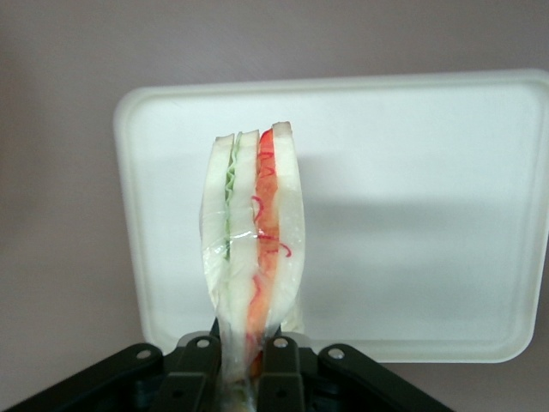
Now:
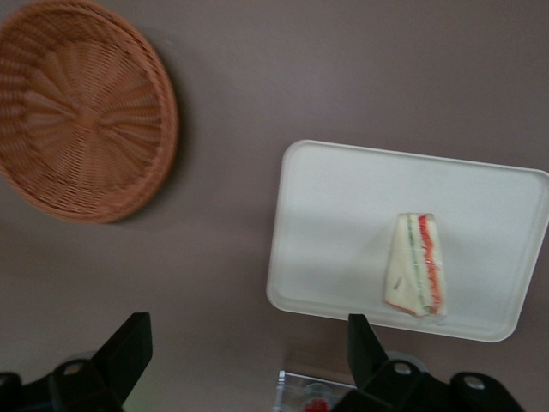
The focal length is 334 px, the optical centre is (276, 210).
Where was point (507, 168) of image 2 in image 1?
[478, 81]
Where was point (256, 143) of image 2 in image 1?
[74, 111]
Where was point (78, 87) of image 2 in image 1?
out of view
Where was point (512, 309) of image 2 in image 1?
[524, 306]
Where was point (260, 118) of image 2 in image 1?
[70, 68]
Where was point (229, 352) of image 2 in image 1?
out of view
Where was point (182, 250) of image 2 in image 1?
[12, 293]
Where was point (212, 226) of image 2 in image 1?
[45, 251]
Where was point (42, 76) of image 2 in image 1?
out of view
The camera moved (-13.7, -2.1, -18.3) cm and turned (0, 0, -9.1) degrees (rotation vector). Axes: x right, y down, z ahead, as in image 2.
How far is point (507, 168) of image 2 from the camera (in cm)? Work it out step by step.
Same point in image 1: (478, 81)
Lens distortion: small
Corrected for the turn = (478, 81) rotated by (0, 0, 9.1) degrees = (496, 115)
Disparity in y = 115 − 168 = -53 px
Pixels from centre = 115 − 210 = -95 px
Depth = (focal length × move down − pixels from centre × move ahead) / disparity = (334 × (-2.1) − (-95) × (-18.3)) / (-53) = (-701.4 − 1738.5) / (-53) = -2439.9 / (-53) = 46.0 cm
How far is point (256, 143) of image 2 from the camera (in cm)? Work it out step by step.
Same point in image 1: (74, 111)
Lens distortion: small
Corrected for the turn = (74, 111) rotated by (0, 0, 9.1) degrees = (92, 80)
Disparity in x = 92 − 256 = -164 px
Pixels from centre = 92 − 276 = -184 px
Depth = (focal length × move right − pixels from centre × move ahead) / disparity = (334 × (-13.7) − (-184) × (-18.3)) / (-164) = (-4575.8 − 3367.2) / (-164) = -7943 / (-164) = 48.4 cm
